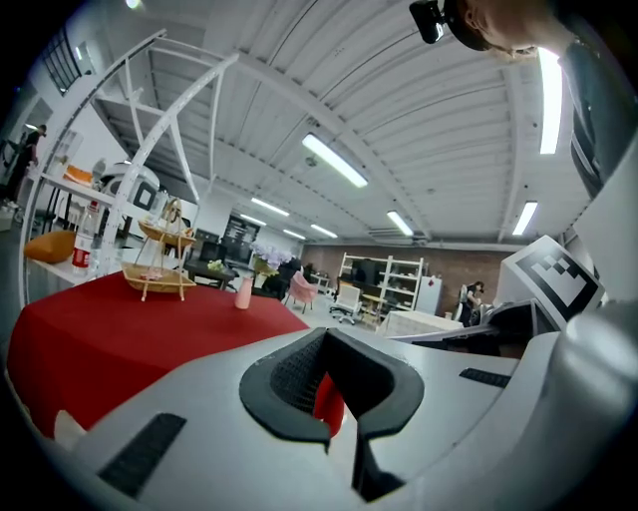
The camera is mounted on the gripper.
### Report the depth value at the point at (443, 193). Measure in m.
2.199 m

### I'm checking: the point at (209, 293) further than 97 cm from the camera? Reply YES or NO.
NO

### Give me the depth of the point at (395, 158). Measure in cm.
190.8 cm

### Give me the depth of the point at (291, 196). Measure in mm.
4064 mm

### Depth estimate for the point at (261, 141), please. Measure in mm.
2187 mm

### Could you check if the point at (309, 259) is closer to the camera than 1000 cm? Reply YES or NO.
YES

